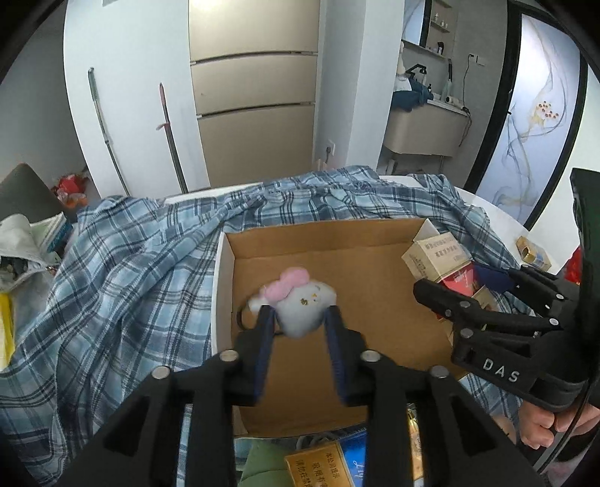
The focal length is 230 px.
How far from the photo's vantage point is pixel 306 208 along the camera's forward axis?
0.311 m

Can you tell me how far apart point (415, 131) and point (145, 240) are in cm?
151.2

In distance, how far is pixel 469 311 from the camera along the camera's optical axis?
0.329 ft

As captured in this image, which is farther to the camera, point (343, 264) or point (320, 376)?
point (343, 264)

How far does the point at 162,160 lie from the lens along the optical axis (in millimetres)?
1242

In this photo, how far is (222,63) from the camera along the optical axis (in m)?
0.626

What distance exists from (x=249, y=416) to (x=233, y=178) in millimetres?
1057

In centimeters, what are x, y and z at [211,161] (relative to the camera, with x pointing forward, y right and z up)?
(93.5, -40.2, 41.5)

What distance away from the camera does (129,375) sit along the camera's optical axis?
13.6 cm

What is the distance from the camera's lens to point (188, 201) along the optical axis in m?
0.306

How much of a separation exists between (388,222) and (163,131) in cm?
147.0

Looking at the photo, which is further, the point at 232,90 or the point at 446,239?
the point at 232,90

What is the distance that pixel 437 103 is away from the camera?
1.037 meters

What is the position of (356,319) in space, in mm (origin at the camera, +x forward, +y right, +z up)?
(204, 52, -62)

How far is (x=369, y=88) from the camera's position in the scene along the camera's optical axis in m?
0.938

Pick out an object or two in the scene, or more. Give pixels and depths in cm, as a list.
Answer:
- open cardboard box (337, 239): 25.1 cm
- blue plaid shirt (131, 269): 20.9 cm
- carton (438, 254): 14.9 cm
- pink bow (285, 285): 12.5 cm

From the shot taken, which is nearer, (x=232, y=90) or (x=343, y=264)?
(x=343, y=264)

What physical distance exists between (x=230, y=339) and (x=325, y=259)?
13.0 cm
